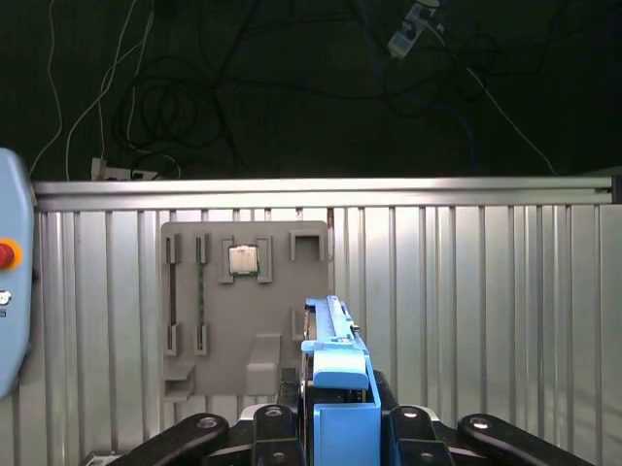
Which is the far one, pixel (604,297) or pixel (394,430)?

Pixel (604,297).

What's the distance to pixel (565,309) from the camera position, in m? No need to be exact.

0.51 m.

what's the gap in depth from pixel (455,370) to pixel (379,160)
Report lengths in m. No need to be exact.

0.84 m.

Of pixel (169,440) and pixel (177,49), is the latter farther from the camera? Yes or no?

Yes.

